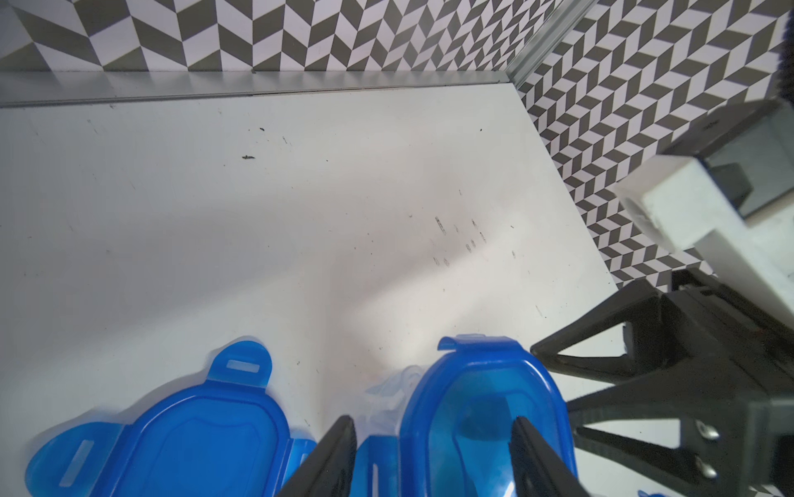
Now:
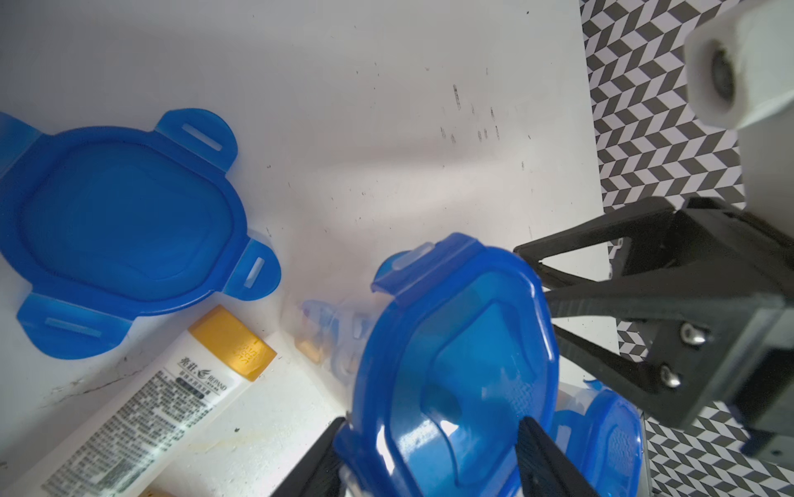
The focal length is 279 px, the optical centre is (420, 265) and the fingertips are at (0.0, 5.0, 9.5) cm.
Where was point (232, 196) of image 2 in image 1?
[273, 407]
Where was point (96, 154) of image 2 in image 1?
[164, 422]
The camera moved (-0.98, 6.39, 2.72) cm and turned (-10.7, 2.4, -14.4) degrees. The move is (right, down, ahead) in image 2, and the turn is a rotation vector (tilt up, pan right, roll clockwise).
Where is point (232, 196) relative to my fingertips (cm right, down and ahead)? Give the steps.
In image 1: (273, 407)
Lens distortion: small, but non-square pixels can throw off triangulation
Estimated depth ≈ 16.3 cm
Right of the camera ≈ -11.1 cm
Down from the camera ≈ -3.8 cm
Offset = (right, down, depth) - fingertips = (-11.1, -3.8, 16.3) - (0.0, 5.0, 9.5) = (-11.1, -8.8, 6.8) cm
Between the fingers? no
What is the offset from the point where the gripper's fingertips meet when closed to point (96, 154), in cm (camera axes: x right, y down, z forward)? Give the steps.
In image 1: (164, 422)
Lens distortion: small, but non-square pixels can throw off triangulation
Estimated depth ≈ 13.3 cm
Right of the camera ≈ -15.5 cm
Down from the camera ≈ -5.0 cm
Offset = (right, down, depth) - fingertips = (-15.5, -5.0, 13.3) - (0.0, 5.0, 9.5) = (-15.5, -10.0, 3.8) cm
Between the fingers? no
